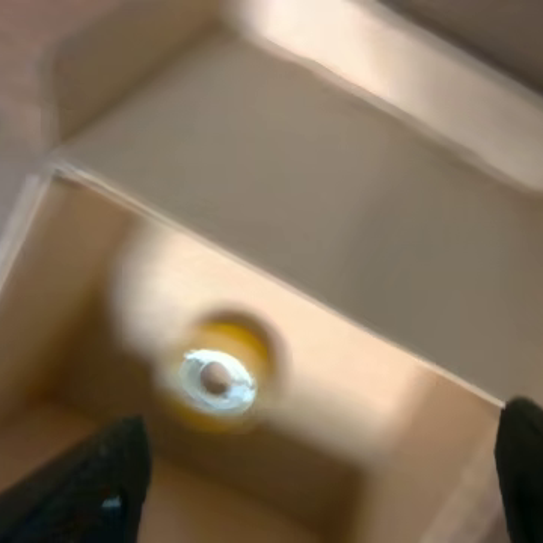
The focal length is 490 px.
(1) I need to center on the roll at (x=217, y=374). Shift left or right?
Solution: left
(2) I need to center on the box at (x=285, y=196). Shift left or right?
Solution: left
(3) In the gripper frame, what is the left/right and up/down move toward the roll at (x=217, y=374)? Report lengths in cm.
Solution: left: 5.2 cm, then down: 9.5 cm
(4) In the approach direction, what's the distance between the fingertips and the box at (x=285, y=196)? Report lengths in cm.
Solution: roughly 11.8 cm
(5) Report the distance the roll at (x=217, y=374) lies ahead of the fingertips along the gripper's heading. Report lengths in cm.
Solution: roughly 15.0 cm
